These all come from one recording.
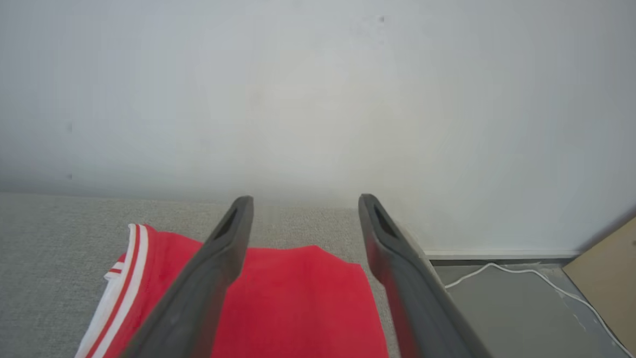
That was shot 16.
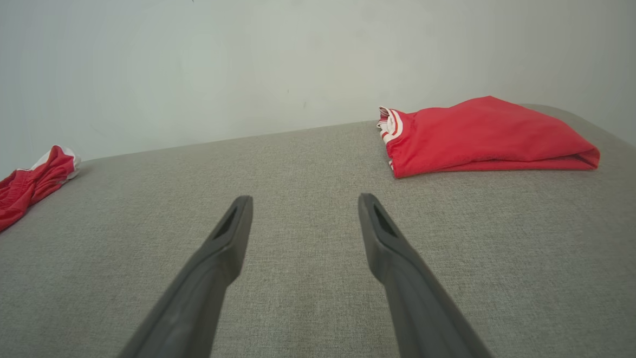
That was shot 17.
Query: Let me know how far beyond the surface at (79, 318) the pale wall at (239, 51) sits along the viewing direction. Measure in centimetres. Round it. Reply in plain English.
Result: That's about 33 centimeters.
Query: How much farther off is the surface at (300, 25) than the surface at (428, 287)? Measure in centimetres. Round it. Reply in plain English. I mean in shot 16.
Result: Close to 23 centimeters.
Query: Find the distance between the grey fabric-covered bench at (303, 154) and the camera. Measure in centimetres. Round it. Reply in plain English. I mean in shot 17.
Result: About 36 centimeters.
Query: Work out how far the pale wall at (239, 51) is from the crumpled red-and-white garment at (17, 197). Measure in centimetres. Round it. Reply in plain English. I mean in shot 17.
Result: approx 45 centimeters
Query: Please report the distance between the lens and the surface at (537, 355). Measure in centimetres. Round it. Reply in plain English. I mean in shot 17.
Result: The surface at (537, 355) sits about 15 centimeters away.
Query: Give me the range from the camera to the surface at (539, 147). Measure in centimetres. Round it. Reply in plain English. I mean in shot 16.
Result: 54 centimeters from the camera.
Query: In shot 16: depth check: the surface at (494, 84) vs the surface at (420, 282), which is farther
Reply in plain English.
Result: It would be the surface at (494, 84).
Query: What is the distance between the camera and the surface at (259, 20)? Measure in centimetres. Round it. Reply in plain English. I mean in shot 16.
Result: About 29 centimeters.
